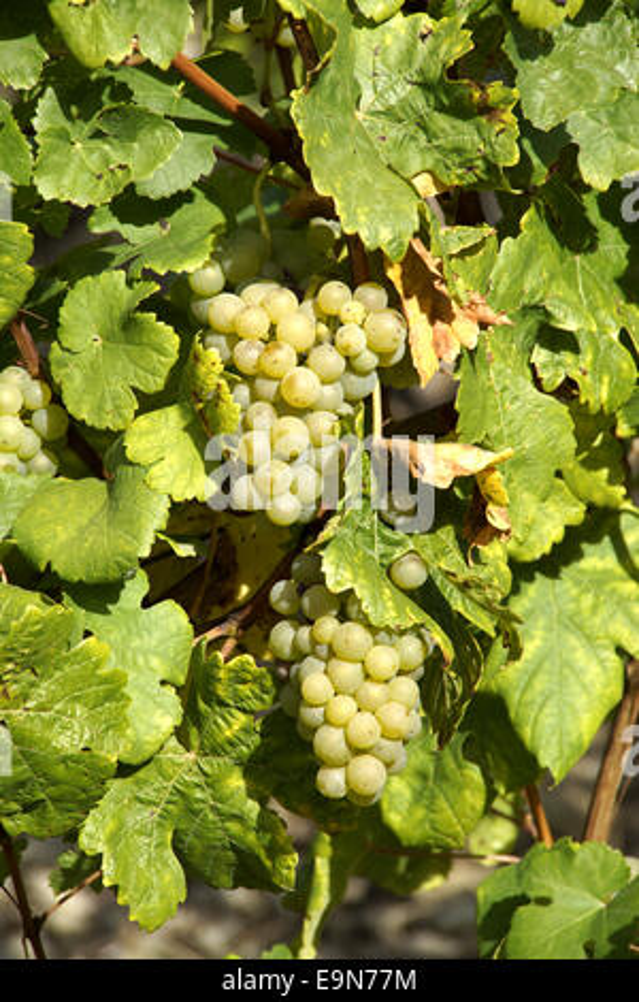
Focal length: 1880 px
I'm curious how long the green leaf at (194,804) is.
0.148 meters
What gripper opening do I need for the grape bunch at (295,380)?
0.111 meters
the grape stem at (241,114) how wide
0.009 meters
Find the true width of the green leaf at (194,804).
0.100 meters
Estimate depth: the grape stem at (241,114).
0.955 meters
